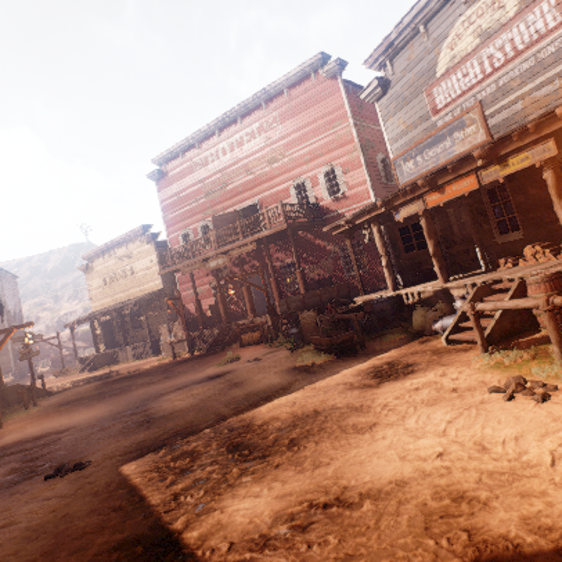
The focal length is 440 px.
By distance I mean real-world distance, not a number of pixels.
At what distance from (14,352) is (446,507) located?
171 ft

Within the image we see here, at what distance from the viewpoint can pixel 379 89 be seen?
46.8 ft

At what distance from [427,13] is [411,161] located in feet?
15.1

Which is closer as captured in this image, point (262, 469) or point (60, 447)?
point (262, 469)

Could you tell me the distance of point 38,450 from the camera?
1068cm

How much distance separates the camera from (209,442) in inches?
291

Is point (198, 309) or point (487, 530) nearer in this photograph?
point (487, 530)

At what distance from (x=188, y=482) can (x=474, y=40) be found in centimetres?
1153

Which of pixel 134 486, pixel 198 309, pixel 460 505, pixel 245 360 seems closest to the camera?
pixel 460 505

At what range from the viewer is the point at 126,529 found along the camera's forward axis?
203 inches

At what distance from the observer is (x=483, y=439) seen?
4.57 m

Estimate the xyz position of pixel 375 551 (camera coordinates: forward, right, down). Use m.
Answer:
(3.41, 0.70, 1.89)

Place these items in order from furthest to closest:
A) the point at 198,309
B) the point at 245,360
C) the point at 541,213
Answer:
the point at 198,309, the point at 245,360, the point at 541,213

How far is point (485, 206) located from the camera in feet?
38.1

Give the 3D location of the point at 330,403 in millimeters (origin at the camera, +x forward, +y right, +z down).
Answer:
(7466, 834, 1909)

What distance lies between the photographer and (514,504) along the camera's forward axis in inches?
134

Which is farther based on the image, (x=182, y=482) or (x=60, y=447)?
(x=60, y=447)

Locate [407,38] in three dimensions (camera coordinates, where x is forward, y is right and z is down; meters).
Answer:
(12.47, 3.92, -7.53)

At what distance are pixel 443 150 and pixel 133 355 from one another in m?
27.1

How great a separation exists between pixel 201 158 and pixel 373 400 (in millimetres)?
23899

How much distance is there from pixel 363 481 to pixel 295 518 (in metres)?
0.73

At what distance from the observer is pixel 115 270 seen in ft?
117

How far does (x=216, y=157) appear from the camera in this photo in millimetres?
26947
